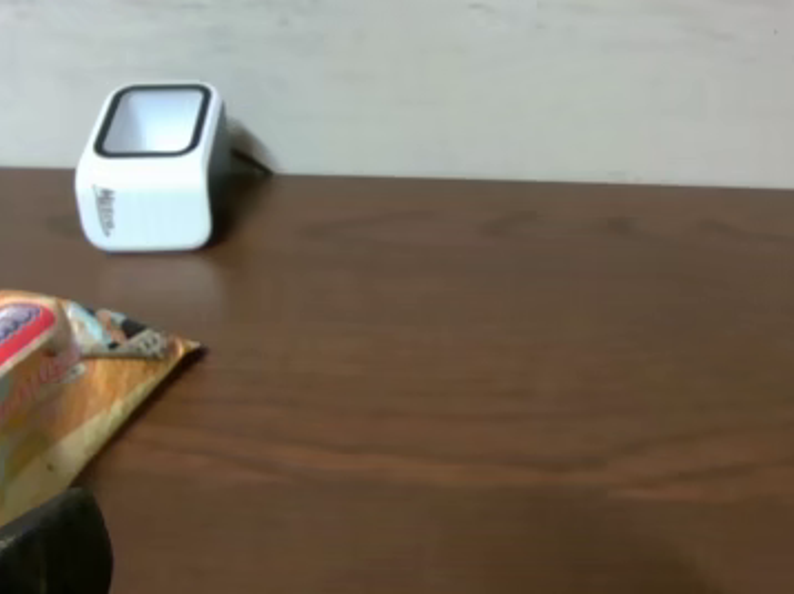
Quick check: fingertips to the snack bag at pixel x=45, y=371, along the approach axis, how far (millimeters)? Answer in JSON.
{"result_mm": 191}
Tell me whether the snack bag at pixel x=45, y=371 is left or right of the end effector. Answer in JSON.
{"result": "left"}
